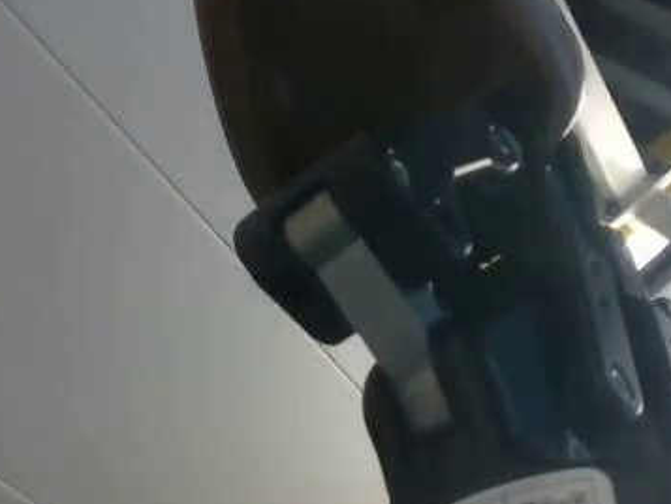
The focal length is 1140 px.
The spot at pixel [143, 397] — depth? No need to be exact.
Around 1.5 meters.

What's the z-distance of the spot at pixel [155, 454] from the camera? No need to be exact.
Around 1.5 meters.

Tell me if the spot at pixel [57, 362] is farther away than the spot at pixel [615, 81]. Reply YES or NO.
NO.

